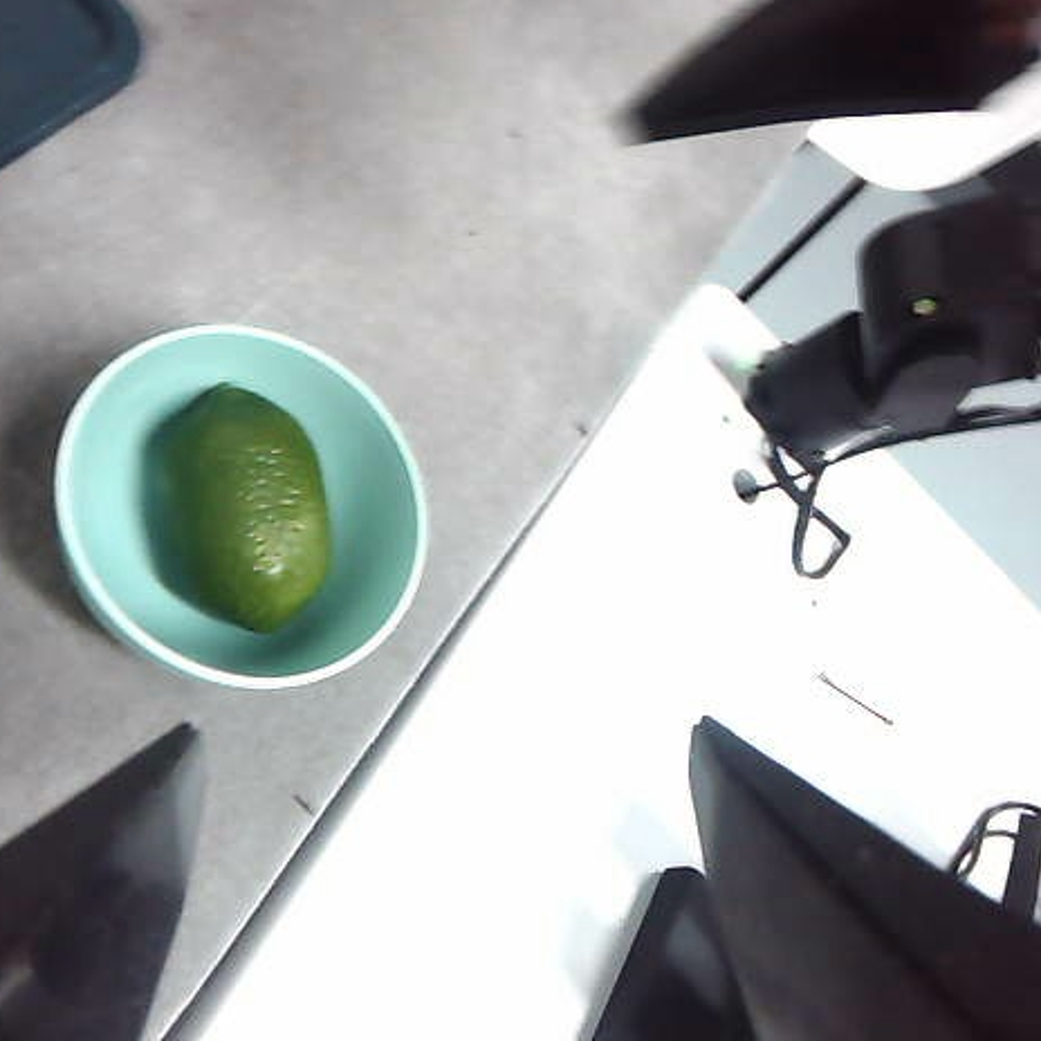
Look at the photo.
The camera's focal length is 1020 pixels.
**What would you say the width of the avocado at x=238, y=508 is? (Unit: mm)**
48 millimetres.

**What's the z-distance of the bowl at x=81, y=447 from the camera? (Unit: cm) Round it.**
32 centimetres.

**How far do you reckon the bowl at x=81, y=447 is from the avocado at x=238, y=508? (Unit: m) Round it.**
0.05 metres.

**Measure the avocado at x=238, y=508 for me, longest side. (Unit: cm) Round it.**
8 centimetres.

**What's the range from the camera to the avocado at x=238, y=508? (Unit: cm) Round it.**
33 centimetres.

